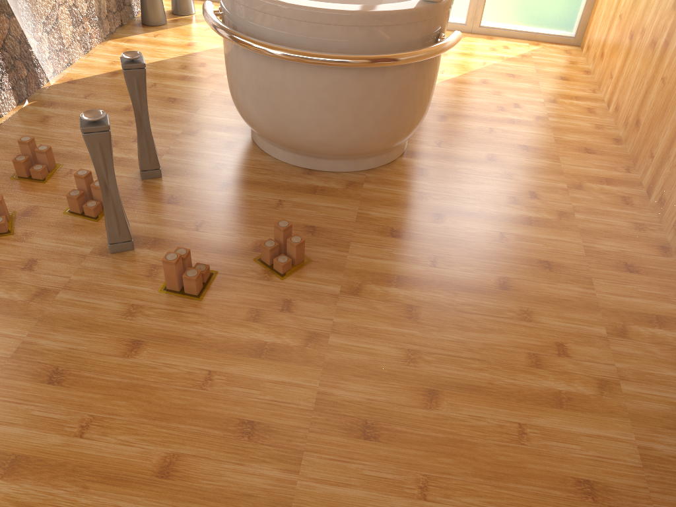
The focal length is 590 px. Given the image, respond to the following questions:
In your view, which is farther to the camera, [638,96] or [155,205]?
[638,96]

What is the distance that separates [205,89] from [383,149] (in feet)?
3.60

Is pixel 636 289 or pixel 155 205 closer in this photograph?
pixel 636 289

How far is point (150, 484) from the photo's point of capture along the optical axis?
4.38ft

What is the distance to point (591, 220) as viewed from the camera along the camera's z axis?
226 cm

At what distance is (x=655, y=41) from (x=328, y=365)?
2127 millimetres

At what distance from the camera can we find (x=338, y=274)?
1927 mm

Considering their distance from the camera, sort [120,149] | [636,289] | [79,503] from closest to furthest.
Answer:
[79,503] → [636,289] → [120,149]

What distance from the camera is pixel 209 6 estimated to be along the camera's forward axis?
84.1 inches

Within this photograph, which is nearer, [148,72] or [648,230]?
[648,230]

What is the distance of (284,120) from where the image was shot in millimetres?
2149

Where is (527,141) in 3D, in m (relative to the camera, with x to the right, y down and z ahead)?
(0.88, -0.52, 2.72)

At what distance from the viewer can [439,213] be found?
223 cm

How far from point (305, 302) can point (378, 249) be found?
0.37 metres

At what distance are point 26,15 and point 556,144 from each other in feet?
8.04

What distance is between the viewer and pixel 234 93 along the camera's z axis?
7.47ft

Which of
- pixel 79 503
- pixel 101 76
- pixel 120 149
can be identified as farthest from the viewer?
pixel 101 76

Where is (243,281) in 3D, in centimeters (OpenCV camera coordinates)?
(-30, 9, 187)

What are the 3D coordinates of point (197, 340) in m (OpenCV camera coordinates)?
(-0.40, 0.25, 1.67)

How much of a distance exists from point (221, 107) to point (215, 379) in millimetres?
1595

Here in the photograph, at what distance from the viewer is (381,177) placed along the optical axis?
2399mm

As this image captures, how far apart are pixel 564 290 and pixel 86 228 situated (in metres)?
1.63

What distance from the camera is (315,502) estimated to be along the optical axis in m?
1.33
